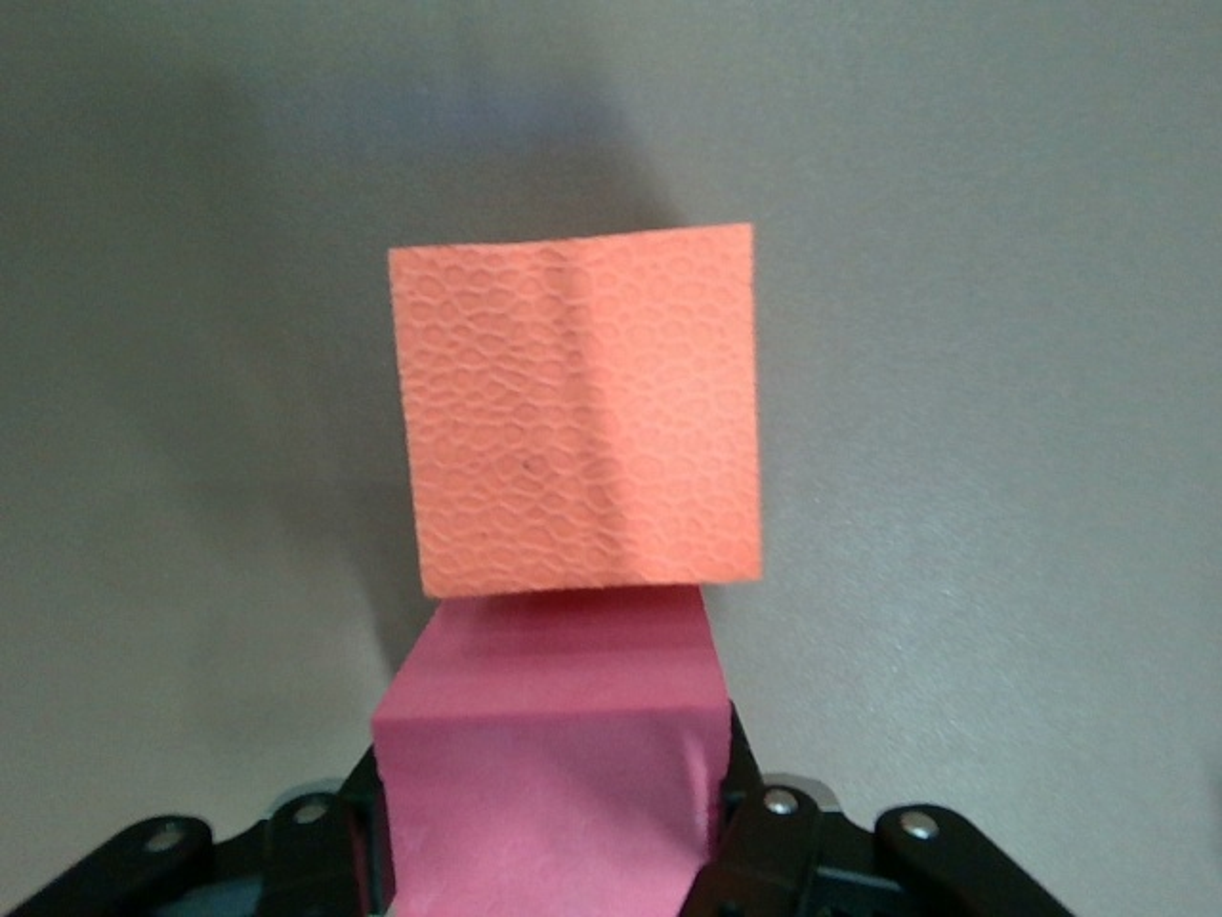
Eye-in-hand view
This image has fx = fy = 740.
Prompt: The orange cube located at (575, 411): how wide? Use cm. No need to be exact. Number only.
Response: 6

Prompt: please estimate depth for the red cube located at (552, 765)
Use cm. No need to be exact. Number only.
Response: 13

Prompt: Tell me how far into the scene the orange cube located at (575, 411) sits, measured from the camera. Use cm. No need to be exact. Number only.
Response: 12

